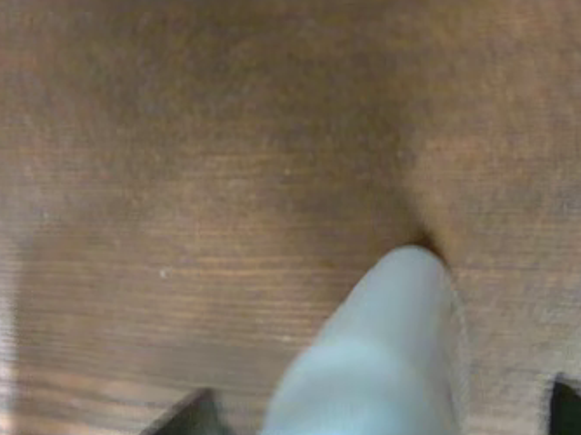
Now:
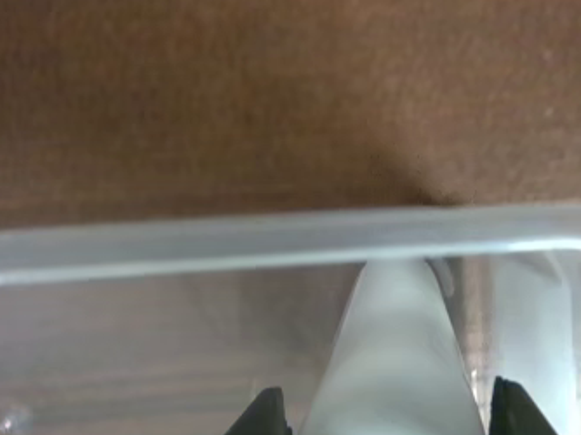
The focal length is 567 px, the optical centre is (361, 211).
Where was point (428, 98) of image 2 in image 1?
out of view
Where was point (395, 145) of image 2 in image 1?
out of view
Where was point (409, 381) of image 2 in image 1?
moved
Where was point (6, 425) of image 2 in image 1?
out of view
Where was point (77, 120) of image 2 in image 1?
out of view
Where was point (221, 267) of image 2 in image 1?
out of view
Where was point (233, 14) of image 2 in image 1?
out of view
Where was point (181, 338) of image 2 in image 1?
out of view
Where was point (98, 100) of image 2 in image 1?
out of view
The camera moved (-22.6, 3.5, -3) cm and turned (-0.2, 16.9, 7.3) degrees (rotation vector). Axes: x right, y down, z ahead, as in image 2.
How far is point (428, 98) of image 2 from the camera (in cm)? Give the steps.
Same point in image 1: out of view, so can't triangulate
Estimated depth ≈ 17.8 cm
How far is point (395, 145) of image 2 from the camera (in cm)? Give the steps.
Same point in image 1: out of view, so can't triangulate
Estimated depth ≈ 17.9 cm
